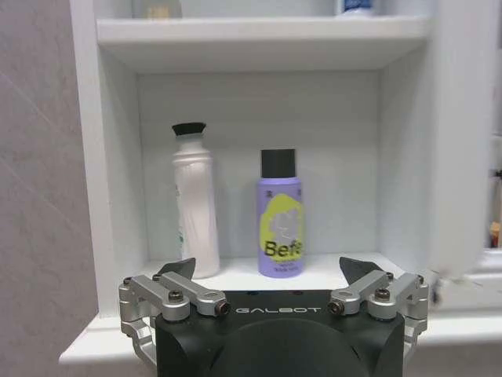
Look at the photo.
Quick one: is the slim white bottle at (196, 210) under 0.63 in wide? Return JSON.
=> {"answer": false}
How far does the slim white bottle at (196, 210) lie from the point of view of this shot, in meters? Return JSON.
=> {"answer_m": 0.29}
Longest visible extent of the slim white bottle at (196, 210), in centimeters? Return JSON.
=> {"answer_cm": 15}
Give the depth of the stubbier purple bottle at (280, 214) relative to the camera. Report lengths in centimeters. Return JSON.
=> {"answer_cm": 29}
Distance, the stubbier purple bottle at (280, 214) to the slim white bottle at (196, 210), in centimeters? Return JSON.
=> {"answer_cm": 8}
